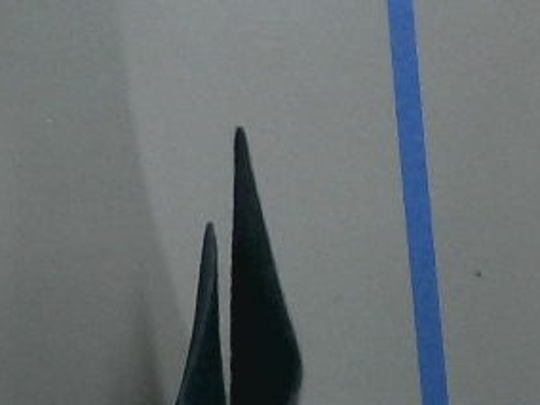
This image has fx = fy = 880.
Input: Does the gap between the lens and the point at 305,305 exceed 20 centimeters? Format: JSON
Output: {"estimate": true}
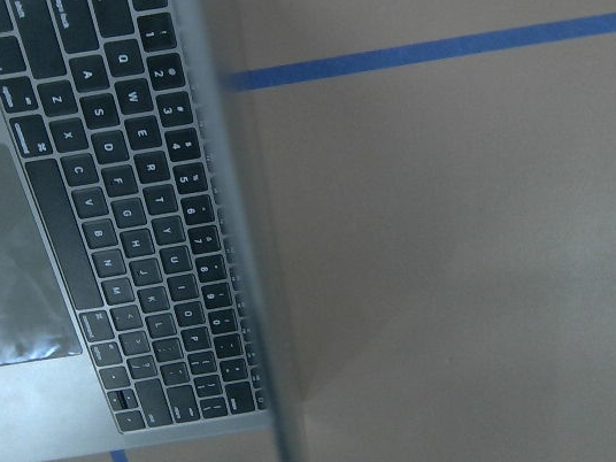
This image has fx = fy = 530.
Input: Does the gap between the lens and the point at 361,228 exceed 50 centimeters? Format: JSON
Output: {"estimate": false}
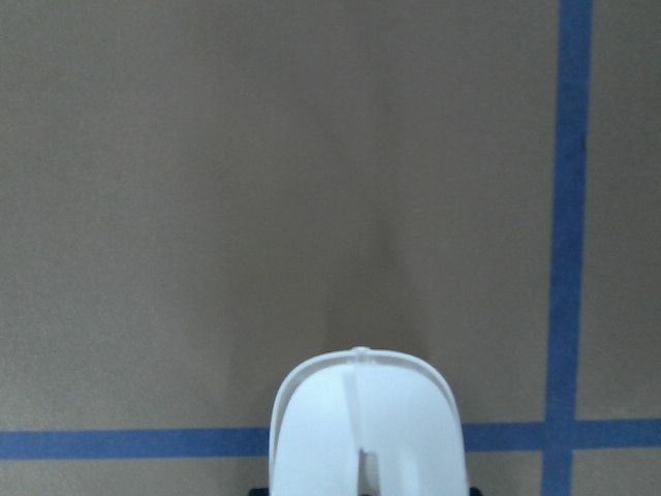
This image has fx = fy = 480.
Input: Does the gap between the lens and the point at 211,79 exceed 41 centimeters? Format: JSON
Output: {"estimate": false}
